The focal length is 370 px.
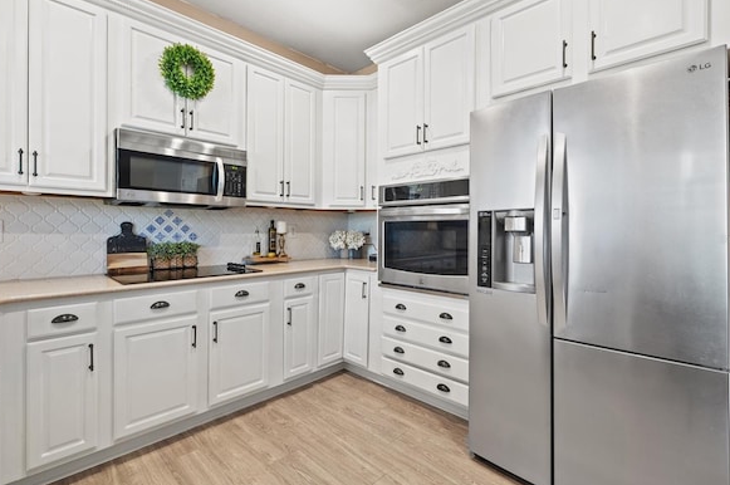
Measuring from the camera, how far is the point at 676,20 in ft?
5.23

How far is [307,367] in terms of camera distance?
116 inches

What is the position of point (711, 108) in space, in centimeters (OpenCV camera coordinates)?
(125, -48, 133)

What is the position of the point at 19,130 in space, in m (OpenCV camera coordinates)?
(-1.78, -0.58, 1.89)

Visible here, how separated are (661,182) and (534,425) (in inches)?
46.8

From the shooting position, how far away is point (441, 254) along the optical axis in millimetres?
2424

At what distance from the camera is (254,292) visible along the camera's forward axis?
257cm

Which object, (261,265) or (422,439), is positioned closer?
(422,439)

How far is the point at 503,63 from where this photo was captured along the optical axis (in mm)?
2181

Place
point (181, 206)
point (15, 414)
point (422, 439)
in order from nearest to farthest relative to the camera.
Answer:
1. point (15, 414)
2. point (422, 439)
3. point (181, 206)

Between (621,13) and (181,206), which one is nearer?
(621,13)

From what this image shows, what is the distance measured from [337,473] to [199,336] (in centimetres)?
114

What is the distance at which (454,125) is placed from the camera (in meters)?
2.42

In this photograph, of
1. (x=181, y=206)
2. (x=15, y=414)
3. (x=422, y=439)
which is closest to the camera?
(x=15, y=414)

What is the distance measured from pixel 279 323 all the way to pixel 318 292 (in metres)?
0.41

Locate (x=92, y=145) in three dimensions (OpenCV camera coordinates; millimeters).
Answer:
(-1578, -564, 2120)

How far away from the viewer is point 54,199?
2.23 metres

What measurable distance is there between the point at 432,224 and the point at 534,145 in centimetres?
87

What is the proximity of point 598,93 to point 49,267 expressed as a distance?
307 cm

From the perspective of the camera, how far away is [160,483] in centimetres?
183

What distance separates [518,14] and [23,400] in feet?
10.5

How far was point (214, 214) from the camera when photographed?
118 inches

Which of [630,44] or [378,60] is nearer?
[630,44]
